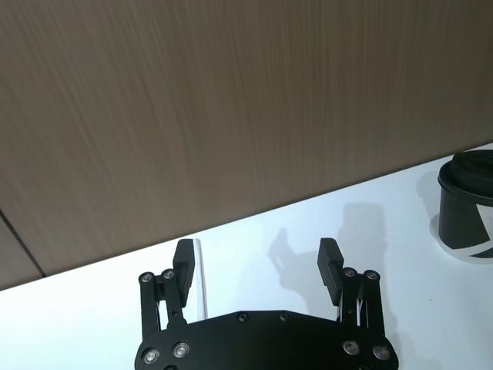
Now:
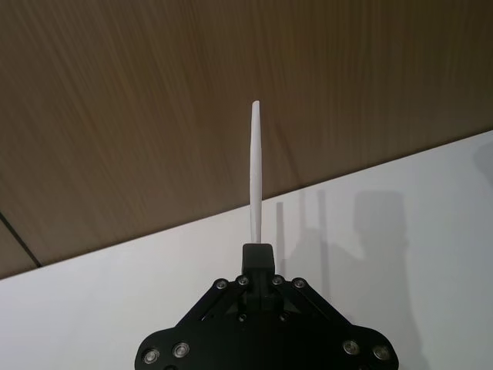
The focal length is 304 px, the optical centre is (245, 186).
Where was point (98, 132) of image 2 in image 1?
[102, 161]
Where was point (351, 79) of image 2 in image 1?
[316, 118]
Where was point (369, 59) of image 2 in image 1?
[330, 103]
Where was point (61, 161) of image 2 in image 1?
[69, 185]
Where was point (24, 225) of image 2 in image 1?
[32, 239]
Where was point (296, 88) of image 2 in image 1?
[270, 125]
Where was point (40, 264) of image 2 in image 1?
[44, 273]
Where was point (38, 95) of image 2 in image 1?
[54, 131]
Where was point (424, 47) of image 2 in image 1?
[375, 93]
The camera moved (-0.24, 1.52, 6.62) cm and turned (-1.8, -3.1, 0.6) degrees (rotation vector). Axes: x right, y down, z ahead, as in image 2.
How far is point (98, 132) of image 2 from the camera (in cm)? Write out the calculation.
In image 1: (102, 161)
Lens distortion: small
Without the rotation = (102, 161) rotated by (1.8, 3.1, -0.6) degrees = (121, 153)
Parallax in x = 121 − 98 = 23 px
Pixels from centre = 121 − 245 = -124 px
Depth = (focal length × move right − pixels from centre × move ahead) ÷ parallax = (304 × (-0.24) − (-124) × 6.62) ÷ 23 = (-72.96 − (-820.88)) ÷ 23 = 747.92 ÷ 23 = 32.5 cm
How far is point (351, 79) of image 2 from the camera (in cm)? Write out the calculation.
In image 1: (316, 118)
Lens distortion: small
Without the rotation = (316, 118) rotated by (1.8, 3.1, -0.6) degrees = (333, 106)
Parallax in y = 106 − 79 = 27 px
Pixels from centre = 106 − 186 = -80 px
Depth = (focal length × move down − pixels from centre × move ahead) ÷ parallax = (304 × 1.52 − (-80) × 6.62) ÷ 27 = (462.08 − (-529.6)) ÷ 27 = 991.68 ÷ 27 = 36.7 cm
